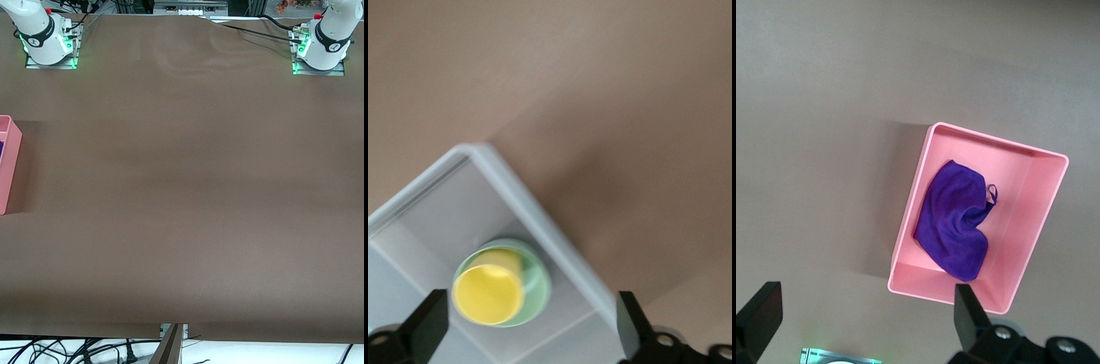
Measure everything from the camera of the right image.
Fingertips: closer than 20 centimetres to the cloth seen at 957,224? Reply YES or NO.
NO
